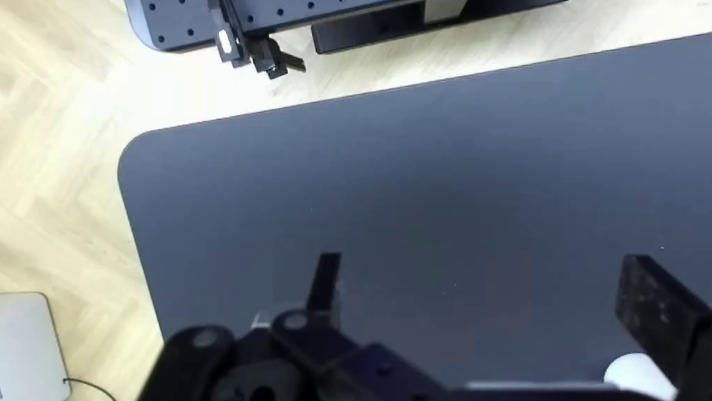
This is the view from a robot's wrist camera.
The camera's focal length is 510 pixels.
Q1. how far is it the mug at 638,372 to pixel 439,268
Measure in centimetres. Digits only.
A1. 23.6

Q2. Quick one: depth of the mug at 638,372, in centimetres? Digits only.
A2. 52.4

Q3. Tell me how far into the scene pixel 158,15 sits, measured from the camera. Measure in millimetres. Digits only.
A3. 521

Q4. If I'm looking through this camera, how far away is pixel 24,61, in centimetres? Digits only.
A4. 137.9

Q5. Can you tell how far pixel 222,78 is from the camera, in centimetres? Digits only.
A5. 132.1

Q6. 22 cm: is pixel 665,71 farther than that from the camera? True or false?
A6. true

